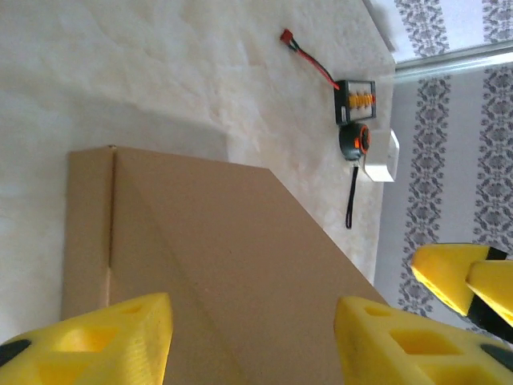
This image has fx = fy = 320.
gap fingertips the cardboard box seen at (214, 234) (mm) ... 74
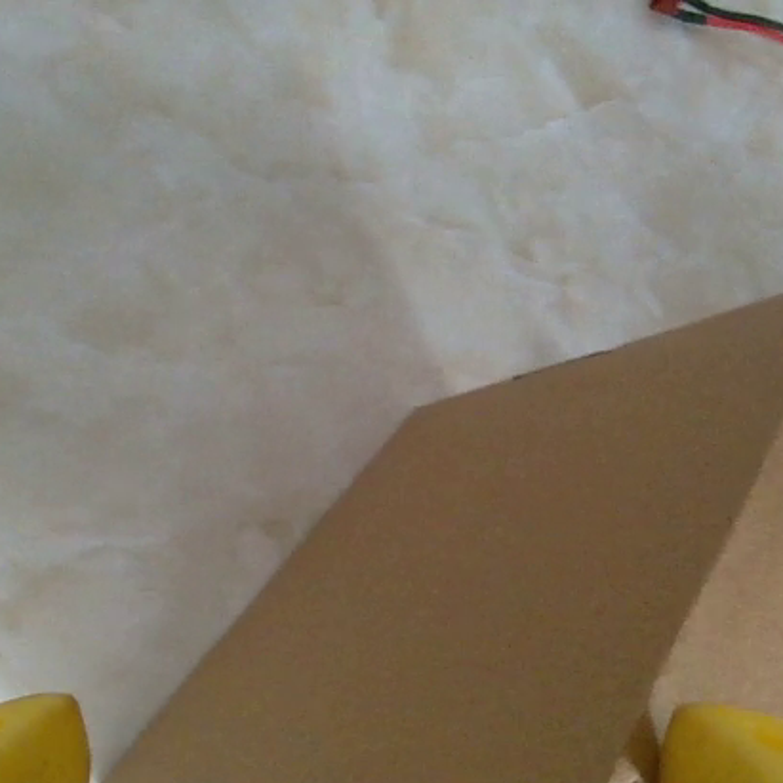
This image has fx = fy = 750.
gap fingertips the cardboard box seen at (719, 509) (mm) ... 58
